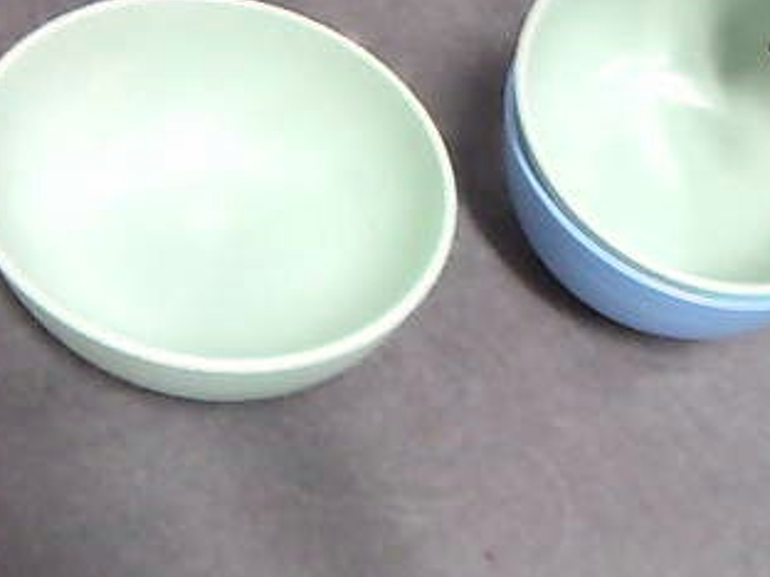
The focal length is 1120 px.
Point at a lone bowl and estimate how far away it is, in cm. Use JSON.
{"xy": [206, 186], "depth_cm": 37.6}
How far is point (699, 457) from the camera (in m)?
0.39
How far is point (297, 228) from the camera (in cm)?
37.8
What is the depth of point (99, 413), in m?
0.34
